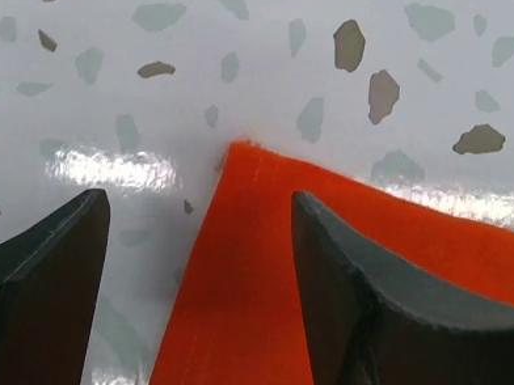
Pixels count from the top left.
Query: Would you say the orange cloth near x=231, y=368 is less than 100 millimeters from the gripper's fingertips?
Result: Yes.
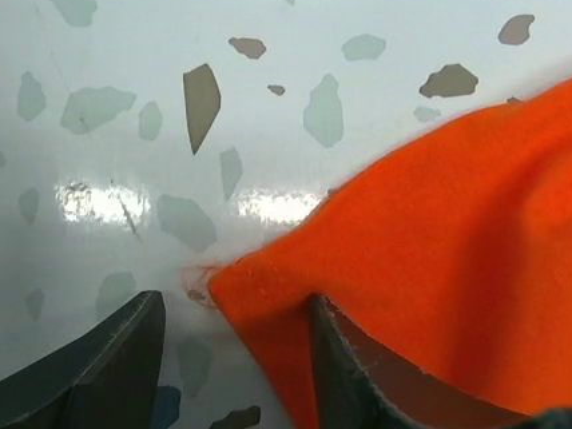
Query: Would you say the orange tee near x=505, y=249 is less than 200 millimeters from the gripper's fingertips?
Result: Yes.
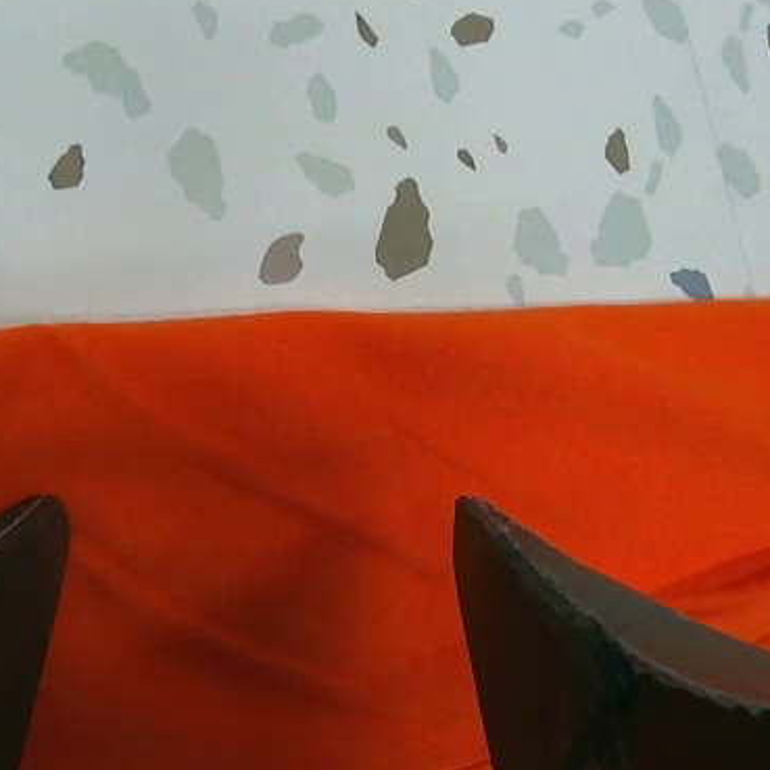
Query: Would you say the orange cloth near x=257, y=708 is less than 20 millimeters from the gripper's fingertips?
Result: No.
